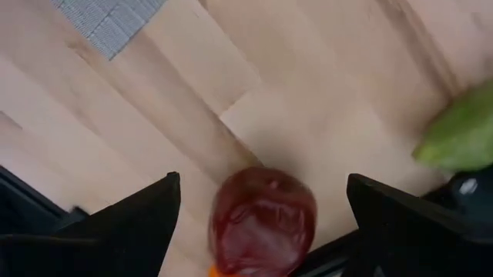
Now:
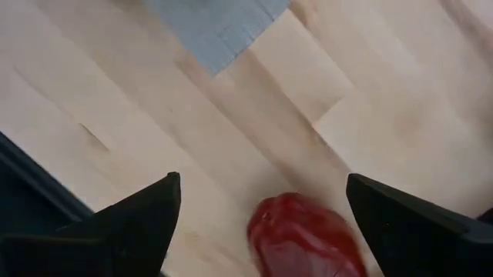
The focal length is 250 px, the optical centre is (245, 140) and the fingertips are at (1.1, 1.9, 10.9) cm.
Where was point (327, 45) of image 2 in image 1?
[230, 32]
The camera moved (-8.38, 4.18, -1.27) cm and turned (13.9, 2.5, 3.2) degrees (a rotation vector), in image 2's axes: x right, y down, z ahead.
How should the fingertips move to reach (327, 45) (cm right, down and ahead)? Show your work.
In image 1: (230, 32)
Lens distortion: small
Without the rotation = (230, 32) rotated by (-13.9, -2.5, -3.2) degrees = (216, 99)
Parallax in x = 216 - 327 = -111 px
Pixels from centre = 216 - 245 = -29 px
Depth = (focal length · move right - pixels from centre · move ahead) / parallax = (250 · (-8.38) - (-29) · (-1.27)) / (-111) = (-2095 - 36.83) / (-111) = -2131.83 / (-111) = 19.2 cm
Right of the camera = (x - centre x) · depth / focal length = (327 - 245) · 19.2 / 250 = 6.3 cm
Down from the camera = (y - centre y) · depth / focal length = (45 - 140) · 19.2 / 250 = -7.3 cm
Offset = (right, down, depth) - fingertips = (6.3, -7.3, 19.2) - (1.1, 1.9, 10.9) = (5.2, -9.2, 8.3) cm
Between the fingers? no
